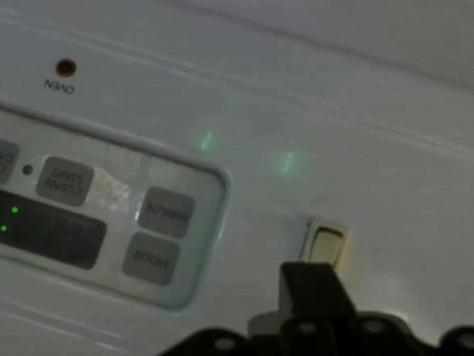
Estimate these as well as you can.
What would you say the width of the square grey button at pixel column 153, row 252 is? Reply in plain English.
Approximately 1.9 cm.
